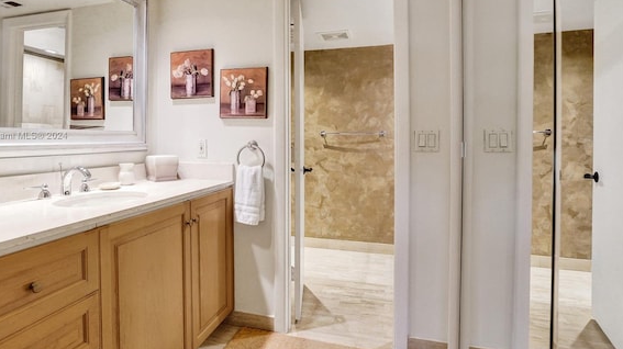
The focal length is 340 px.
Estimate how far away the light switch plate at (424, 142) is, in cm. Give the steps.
Edge pixels: (412, 140), (439, 140)
Real size: about 14.5 cm
Size in the image = 439 - 412 = 27 px
Distance from the camera = focal length * real size / size in the image = 340 * 14.5 / 27 = 182.6 cm
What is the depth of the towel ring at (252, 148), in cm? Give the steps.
Edge pixels: (235, 157), (265, 157)
Real size: about 18.2 cm
Size in the image = 265 - 235 = 30 px
Distance from the camera = focal length * real size / size in the image = 340 * 18.2 / 30 = 206.3 cm
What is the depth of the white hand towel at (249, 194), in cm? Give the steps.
Edge pixels: (249, 165), (249, 225)
Real size: about 34.8 cm
Size in the image = 225 - 165 = 60 px
Distance from the camera = focal length * real size / size in the image = 340 * 34.8 / 60 = 197.2 cm
